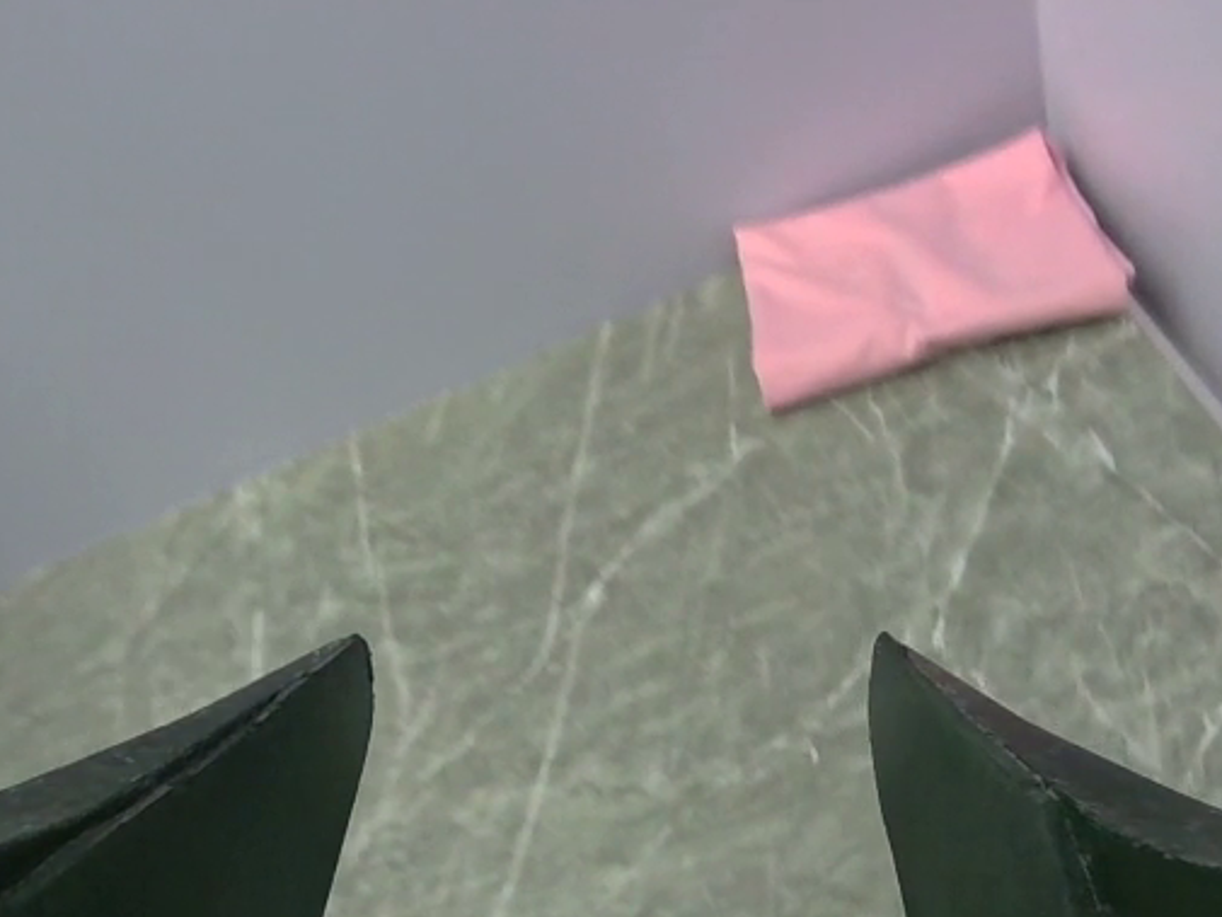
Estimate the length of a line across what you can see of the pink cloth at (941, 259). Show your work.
Physical size: about 23.0 cm
Opposite edges: (751, 315), (1093, 216)
Size in the image = sqrt((1093 - 751)^2 + (315 - 216)^2) = 356 px
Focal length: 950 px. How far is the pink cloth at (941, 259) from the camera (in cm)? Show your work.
Depth = focal length * physical size / size in the image = 950 * 23.0 / 356 = 61.4 cm
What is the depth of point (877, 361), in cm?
61.2
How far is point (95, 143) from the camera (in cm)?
61.9
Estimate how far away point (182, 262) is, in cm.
69.1
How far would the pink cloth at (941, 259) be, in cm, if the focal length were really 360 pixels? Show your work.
Depth = focal length * physical size / size in the image = 360 * 23.0 / 356 = 23.3 cm
